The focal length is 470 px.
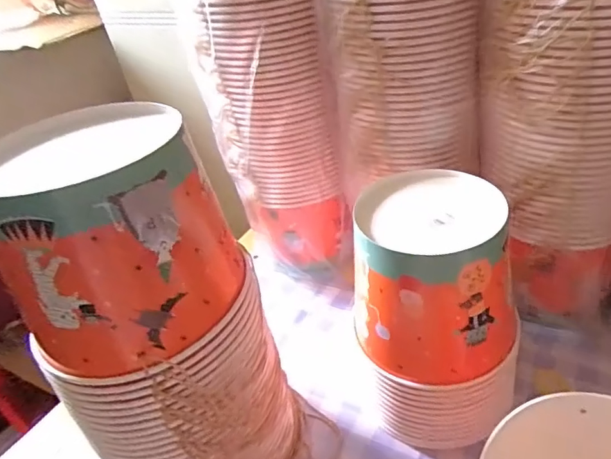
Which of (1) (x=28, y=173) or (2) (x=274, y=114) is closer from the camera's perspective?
(1) (x=28, y=173)

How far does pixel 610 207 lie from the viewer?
434mm

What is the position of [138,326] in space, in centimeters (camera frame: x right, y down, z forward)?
(-10.3, 6.0, 31.8)

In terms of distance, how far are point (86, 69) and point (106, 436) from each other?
0.986 metres

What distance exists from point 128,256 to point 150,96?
0.910 metres

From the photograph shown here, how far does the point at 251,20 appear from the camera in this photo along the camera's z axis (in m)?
0.477

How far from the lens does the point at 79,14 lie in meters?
1.251

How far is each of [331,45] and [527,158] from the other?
220 millimetres

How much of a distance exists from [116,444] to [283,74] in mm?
371

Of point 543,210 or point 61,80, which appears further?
point 61,80

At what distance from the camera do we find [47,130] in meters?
0.383

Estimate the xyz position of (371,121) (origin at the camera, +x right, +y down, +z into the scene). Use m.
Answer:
(0.069, -0.113, 0.477)

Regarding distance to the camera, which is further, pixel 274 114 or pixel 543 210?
pixel 274 114

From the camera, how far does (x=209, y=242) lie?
34.2 cm

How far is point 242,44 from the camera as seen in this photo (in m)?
0.501

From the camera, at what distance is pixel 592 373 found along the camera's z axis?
1.607 ft

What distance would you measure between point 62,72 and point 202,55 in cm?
69.1

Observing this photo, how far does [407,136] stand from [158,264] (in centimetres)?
27.7

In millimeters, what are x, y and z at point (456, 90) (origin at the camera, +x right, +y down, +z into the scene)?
(146, -135, 433)

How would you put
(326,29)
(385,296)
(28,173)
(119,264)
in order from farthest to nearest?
(326,29)
(385,296)
(28,173)
(119,264)

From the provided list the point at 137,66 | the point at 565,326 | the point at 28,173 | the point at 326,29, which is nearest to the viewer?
the point at 28,173

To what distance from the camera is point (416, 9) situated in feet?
1.326

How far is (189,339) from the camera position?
341 mm
